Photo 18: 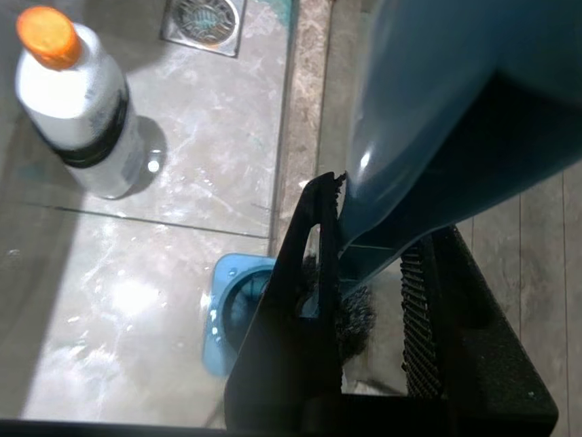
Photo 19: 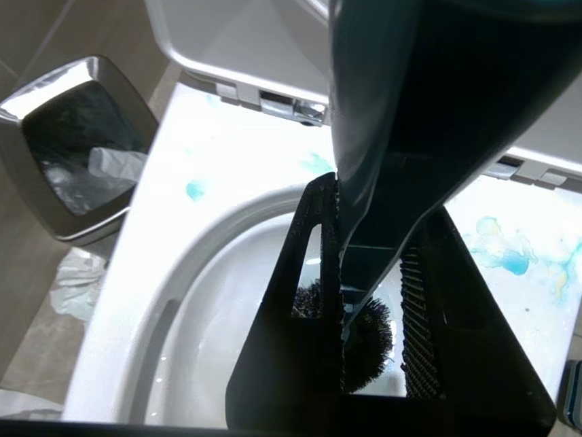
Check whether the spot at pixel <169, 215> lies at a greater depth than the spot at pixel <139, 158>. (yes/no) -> no
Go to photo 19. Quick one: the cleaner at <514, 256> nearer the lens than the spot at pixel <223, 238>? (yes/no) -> yes
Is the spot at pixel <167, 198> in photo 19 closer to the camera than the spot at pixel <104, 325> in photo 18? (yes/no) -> yes
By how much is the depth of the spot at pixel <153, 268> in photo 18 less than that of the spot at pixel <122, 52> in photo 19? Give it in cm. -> 28
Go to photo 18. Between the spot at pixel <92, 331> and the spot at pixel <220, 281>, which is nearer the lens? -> spot at pixel <220, 281>
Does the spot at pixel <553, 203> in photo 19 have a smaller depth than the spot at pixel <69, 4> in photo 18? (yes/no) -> yes
